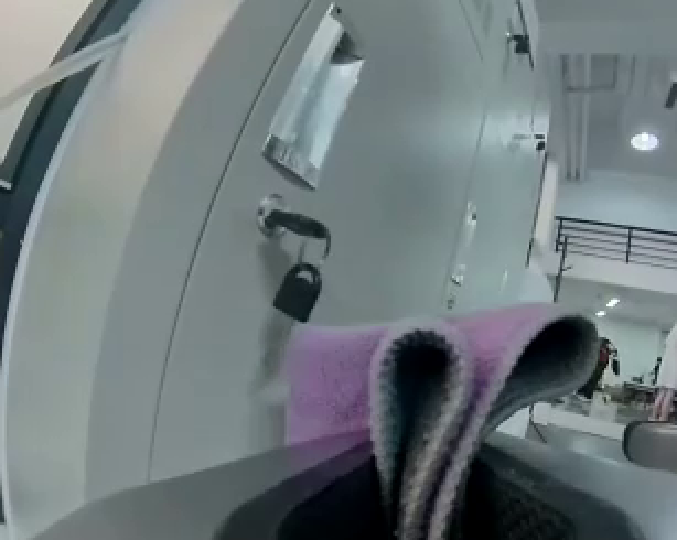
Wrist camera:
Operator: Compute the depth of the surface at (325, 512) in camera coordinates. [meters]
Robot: Approximately 0.069m
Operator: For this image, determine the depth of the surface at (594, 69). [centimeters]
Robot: Approximately 339.5cm
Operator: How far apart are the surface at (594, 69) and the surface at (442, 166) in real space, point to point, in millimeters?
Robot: Approximately 5361mm
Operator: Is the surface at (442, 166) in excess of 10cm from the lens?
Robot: Yep
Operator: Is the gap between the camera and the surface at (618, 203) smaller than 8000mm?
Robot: Yep
